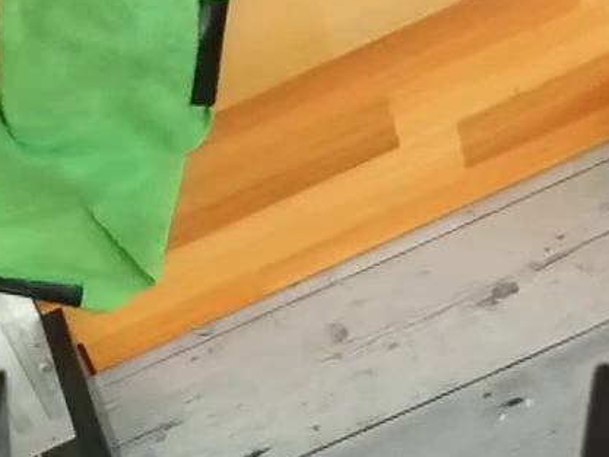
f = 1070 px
- Which is more close to camera, the spot at x=376, y=256 or the spot at x=383, y=409?
A) the spot at x=383, y=409
B) the spot at x=376, y=256
- A
- Find the depth of the spot at x=368, y=210.
A) 56.4 cm
B) 117.9 cm
- A
- Estimate the camera's range to the spot at x=89, y=346.
A) 55.1 cm
B) 14.2 cm
C) 7.2 cm
D) 28.0 cm
- A
- Tell me the distance from the camera to the spot at x=64, y=212.
A) 28.3 cm
B) 50.5 cm
- B
- How far back from the lens is the spot at x=46, y=124?
A) 81.7 cm
B) 48.1 cm
- B
